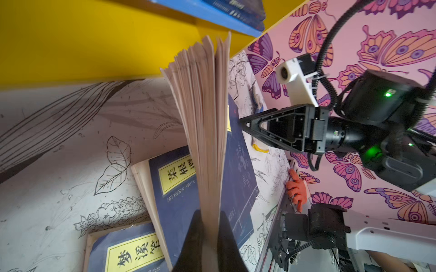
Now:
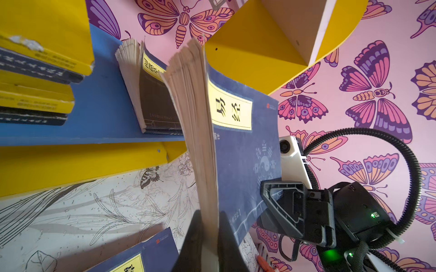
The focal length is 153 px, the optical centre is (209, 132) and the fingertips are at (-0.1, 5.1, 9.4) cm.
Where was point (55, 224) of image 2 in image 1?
[119, 116]
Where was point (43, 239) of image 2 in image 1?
[113, 127]
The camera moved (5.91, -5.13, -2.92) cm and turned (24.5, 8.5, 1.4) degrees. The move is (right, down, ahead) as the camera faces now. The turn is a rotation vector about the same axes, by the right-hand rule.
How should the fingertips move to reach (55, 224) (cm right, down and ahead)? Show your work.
Same point in image 1: (119, 116)
Lens distortion: small, but non-square pixels can throw off triangulation
Depth by eye ~ 21.0 cm
Right of the camera ~ -21.2 cm
Down from the camera ~ 11.9 cm
From the fingertips = (right, down, depth) - fingertips = (-21.2, 11.9, 21.0) - (-0.1, 5.1, 9.4) = (-21.1, 6.8, 11.6) cm
Would closing now pinch that exact spot? no
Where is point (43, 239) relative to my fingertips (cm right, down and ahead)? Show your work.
Same point in image 1: (113, 127)
Lens distortion: small, but non-square pixels can throw off triangulation
Depth by eye ~ 19.5 cm
Right of the camera ~ -21.2 cm
Down from the camera ~ 12.8 cm
From the fingertips = (right, down, depth) - fingertips = (-21.2, 12.8, 19.5) - (-0.1, 5.1, 9.4) = (-21.1, 7.7, 10.1) cm
Would closing now pinch that exact spot? no
